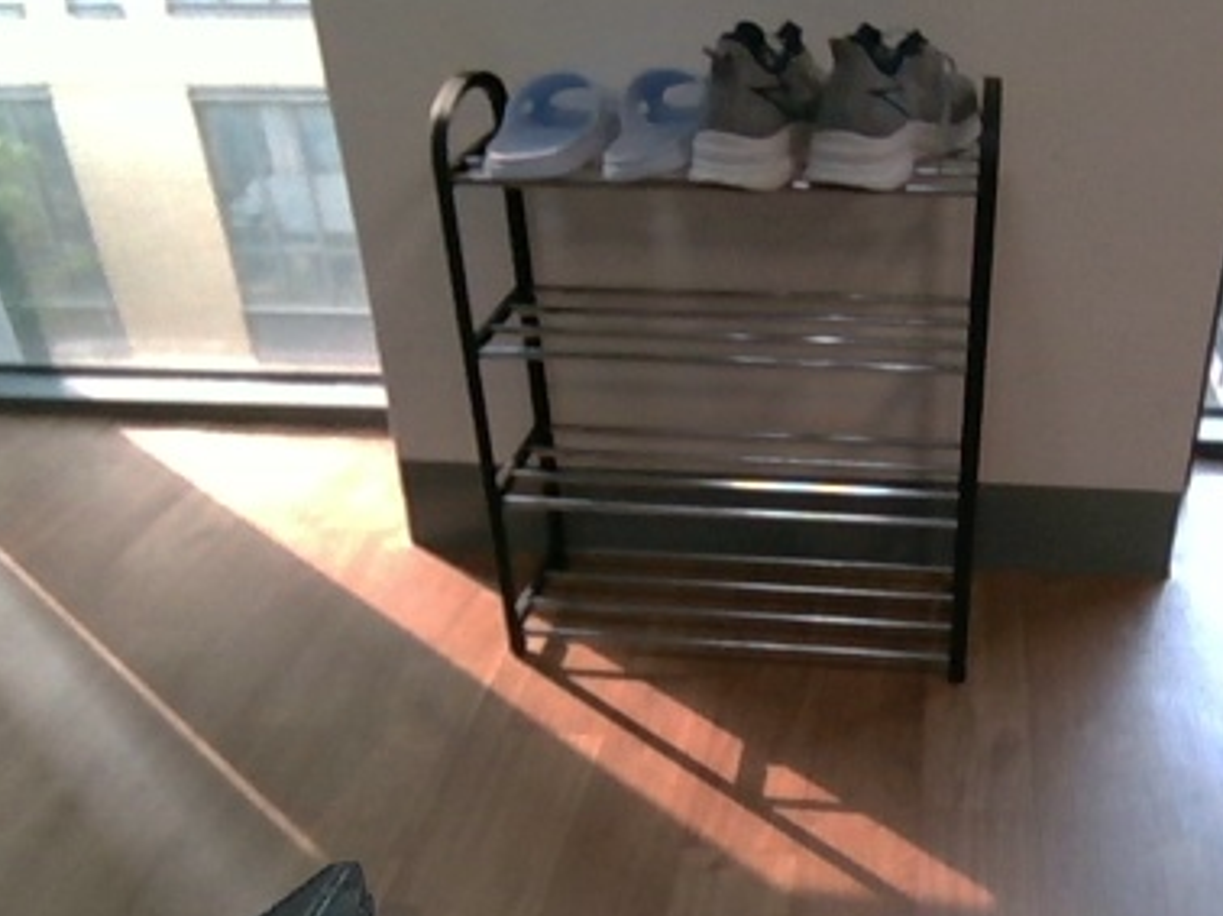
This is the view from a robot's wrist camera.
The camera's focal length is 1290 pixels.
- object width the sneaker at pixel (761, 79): 93 mm
